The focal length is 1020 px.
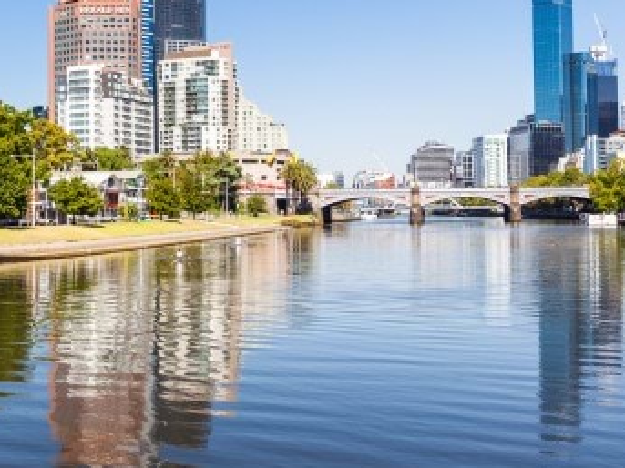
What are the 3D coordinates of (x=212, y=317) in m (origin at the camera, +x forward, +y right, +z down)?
(47.29, -4.66, 3.87)

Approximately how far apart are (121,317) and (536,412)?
26.3m

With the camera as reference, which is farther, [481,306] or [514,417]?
[481,306]

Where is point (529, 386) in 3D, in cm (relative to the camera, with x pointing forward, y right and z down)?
(2903, 601, 425)

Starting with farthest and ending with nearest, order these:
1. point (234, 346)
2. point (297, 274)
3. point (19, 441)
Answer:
point (297, 274), point (234, 346), point (19, 441)

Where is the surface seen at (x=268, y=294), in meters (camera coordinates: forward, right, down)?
(60.41, -2.61, 3.53)

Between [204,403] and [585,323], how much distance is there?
24.1m

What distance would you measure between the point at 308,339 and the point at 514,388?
12.0 m

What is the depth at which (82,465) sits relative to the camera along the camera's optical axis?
65.2 ft

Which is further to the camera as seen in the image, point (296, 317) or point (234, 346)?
point (296, 317)

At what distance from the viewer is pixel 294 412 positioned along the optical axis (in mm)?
25229

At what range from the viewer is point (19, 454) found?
20.6 metres

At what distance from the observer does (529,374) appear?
103ft

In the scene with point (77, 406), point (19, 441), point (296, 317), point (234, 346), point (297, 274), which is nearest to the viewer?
point (19, 441)

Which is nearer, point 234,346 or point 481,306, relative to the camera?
point 234,346

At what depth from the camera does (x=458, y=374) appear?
31.3 m

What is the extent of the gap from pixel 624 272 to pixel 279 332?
147 feet

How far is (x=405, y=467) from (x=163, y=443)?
5.28m

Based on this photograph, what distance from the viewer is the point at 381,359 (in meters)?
34.1

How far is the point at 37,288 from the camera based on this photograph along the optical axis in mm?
64407

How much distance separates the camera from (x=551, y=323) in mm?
45561

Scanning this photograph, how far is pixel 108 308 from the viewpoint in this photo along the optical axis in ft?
170

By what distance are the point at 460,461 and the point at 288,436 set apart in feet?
13.1
